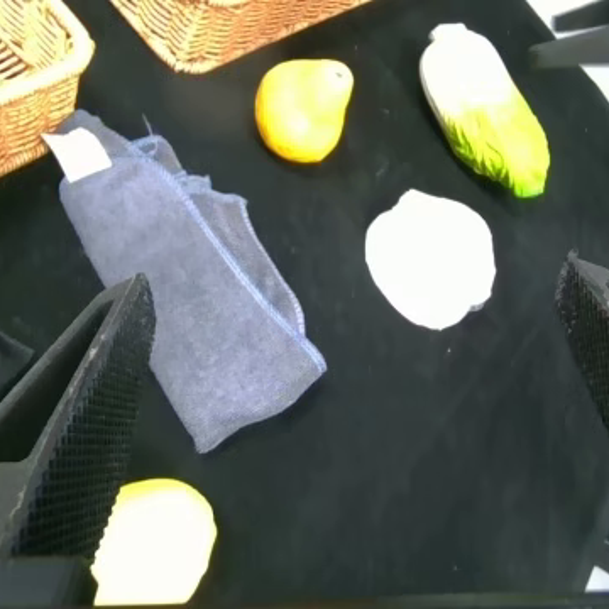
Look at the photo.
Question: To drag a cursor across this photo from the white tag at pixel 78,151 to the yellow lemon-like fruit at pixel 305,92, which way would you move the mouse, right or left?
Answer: Right.

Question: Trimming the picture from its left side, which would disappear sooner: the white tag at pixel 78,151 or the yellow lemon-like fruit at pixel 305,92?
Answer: The white tag.

